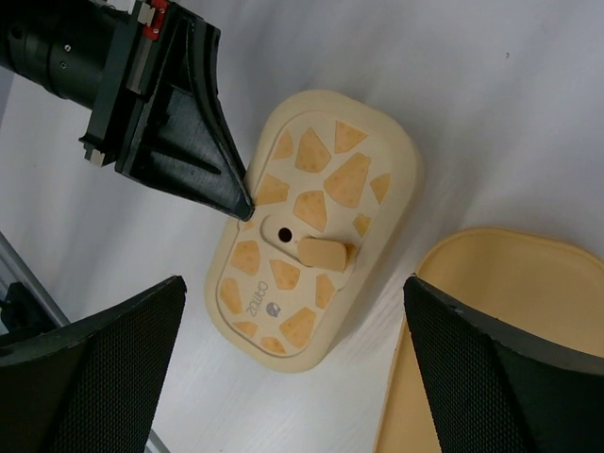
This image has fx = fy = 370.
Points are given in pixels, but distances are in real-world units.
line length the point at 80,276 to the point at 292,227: 33.0cm
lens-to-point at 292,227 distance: 24.7cm
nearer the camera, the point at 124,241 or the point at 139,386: The point at 139,386
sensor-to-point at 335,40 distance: 27.3cm
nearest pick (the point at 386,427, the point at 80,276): The point at 386,427
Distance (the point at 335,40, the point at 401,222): 15.0cm
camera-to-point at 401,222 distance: 22.1cm
